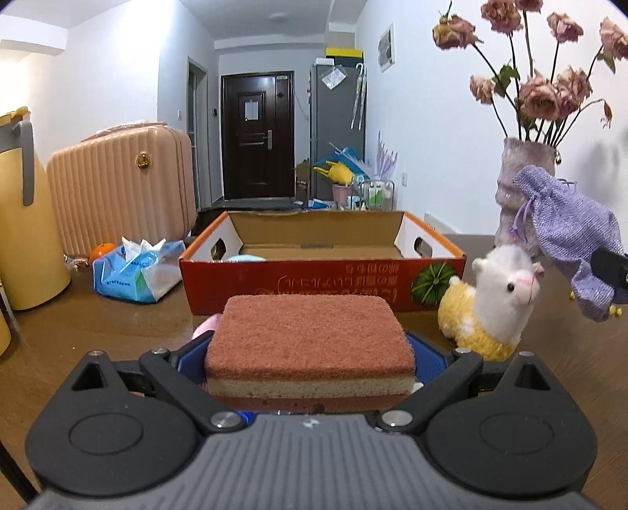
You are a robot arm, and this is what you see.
Guess how far the surface at x=263, y=144 is from the lens.
Answer: 440.3 cm
Quick one: depth of the surface at x=428, y=167?
Answer: 143.9 cm
Is distance camera to the surface at x=115, y=135 smaller than 70 cm?
Answer: Yes
Depth-wise, the surface at x=335, y=108 or the surface at x=520, y=263: which comes first?
Answer: The surface at x=520, y=263
Tell me if the surface at x=516, y=142 is nearer to the camera than 95 cm.
Answer: Yes
